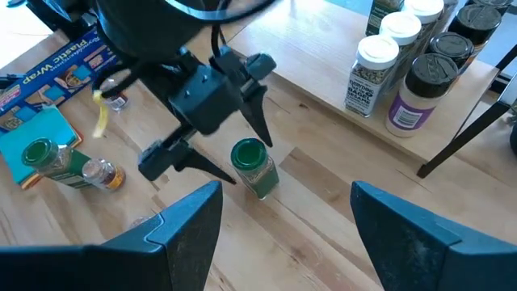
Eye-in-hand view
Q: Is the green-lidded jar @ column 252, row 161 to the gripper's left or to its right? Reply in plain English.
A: To grasp the green-lidded jar @ column 252, row 161, the jaws have to slide left.
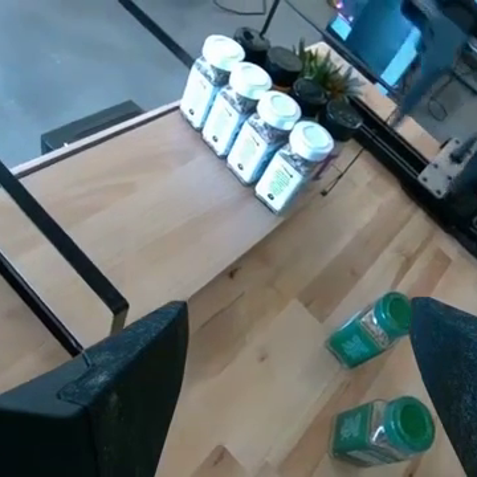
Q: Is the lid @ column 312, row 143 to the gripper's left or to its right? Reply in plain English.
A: To grasp the lid @ column 312, row 143, the jaws have to slide right.
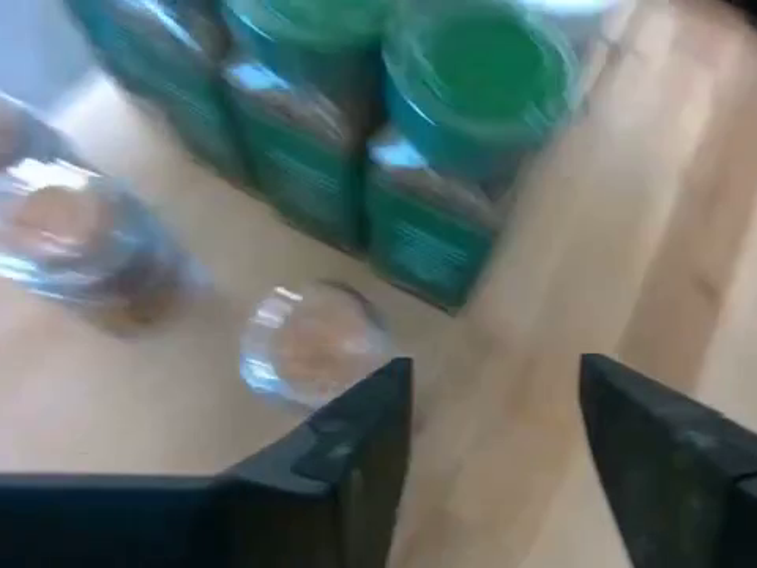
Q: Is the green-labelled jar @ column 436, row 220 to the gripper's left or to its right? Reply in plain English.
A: To grasp the green-labelled jar @ column 436, row 220, the jaws have to slide left.
